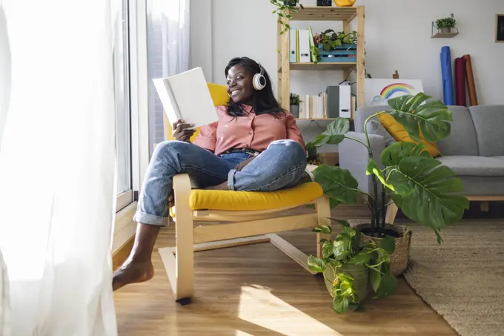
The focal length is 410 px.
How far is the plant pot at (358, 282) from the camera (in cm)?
135.3
